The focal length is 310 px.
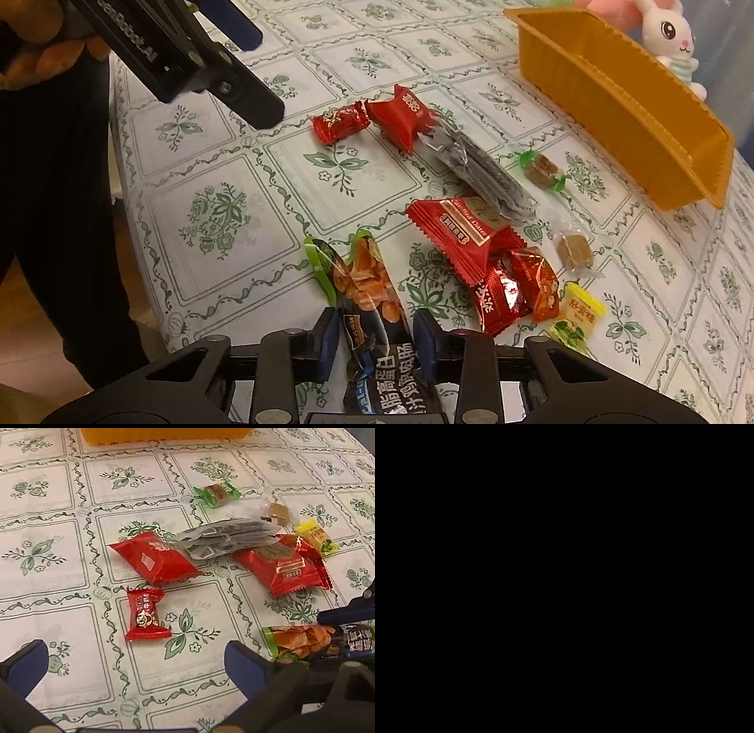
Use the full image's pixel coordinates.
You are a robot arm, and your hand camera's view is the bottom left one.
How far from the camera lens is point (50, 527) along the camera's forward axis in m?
0.25

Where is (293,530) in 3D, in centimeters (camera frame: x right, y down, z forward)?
(11.3, -5.2, 31.4)

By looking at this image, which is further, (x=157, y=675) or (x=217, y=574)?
(x=217, y=574)

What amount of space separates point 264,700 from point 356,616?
172 mm

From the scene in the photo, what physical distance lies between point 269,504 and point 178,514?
0.328 ft

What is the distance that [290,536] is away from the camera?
281mm

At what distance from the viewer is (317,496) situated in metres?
0.36

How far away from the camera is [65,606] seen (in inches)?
8.55

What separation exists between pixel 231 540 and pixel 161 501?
0.293ft

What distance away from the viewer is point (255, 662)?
0.12 metres

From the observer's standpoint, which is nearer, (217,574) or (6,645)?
(6,645)

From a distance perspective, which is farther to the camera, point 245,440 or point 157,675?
point 245,440

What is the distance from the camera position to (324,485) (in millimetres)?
378

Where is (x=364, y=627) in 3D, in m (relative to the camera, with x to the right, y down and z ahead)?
(0.157, 0.041, 0.240)

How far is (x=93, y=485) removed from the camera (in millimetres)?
292

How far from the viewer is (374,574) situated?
0.30 metres

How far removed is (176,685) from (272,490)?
9.64 inches
